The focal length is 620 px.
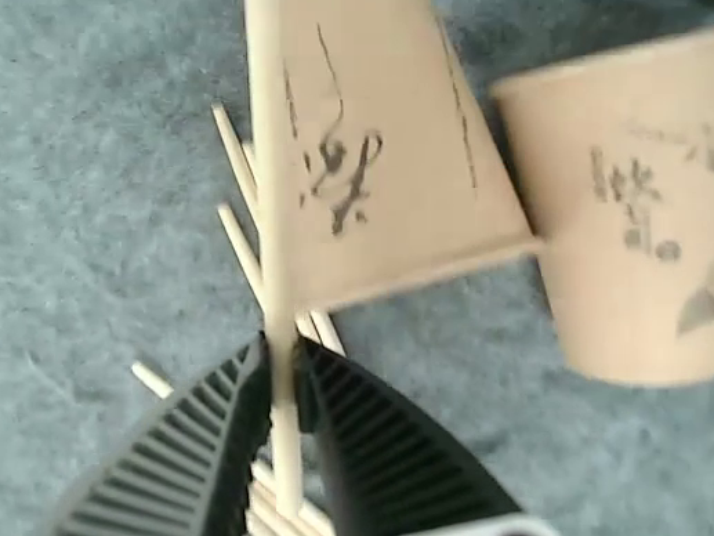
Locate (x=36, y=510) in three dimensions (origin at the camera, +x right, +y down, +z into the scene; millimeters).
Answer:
(-123, 93, 235)

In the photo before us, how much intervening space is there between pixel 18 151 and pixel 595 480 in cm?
22.7

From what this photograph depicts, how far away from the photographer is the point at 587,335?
0.187 m

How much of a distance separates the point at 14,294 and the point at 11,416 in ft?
0.154

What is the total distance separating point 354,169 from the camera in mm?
171

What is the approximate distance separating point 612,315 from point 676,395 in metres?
0.049

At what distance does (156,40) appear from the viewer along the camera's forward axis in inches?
8.05

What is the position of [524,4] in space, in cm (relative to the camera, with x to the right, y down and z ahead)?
(5.0, -7.9, 19.1)

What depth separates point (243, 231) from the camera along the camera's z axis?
210 mm

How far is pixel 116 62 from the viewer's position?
207mm

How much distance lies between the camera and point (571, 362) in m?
0.200

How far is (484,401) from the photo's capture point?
0.691 ft

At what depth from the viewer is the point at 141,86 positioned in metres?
0.207

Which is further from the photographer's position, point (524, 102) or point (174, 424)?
point (524, 102)

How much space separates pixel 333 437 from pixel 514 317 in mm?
119

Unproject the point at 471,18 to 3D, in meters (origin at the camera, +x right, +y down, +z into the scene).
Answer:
(0.035, -0.076, 0.193)

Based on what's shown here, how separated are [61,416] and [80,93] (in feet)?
0.382

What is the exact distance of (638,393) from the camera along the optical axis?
0.671ft

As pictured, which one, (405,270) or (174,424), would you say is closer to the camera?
(174,424)

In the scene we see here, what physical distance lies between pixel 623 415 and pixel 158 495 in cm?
16.7

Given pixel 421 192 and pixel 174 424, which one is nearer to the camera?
pixel 174 424
